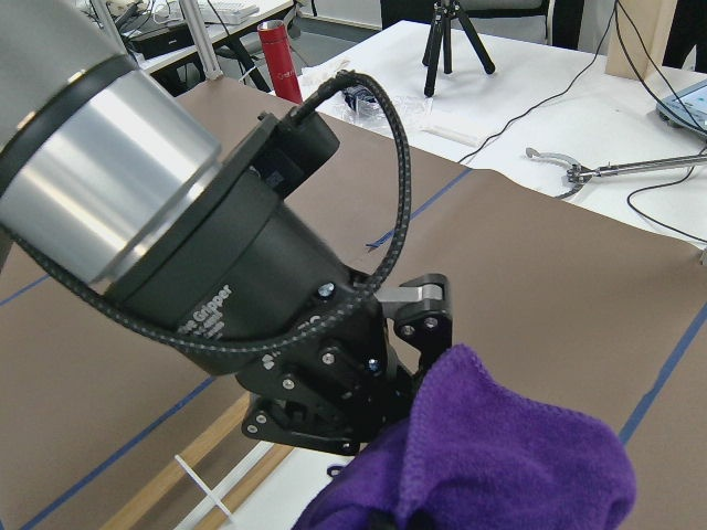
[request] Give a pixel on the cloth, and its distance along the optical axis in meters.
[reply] (498, 464), 0.167 meters
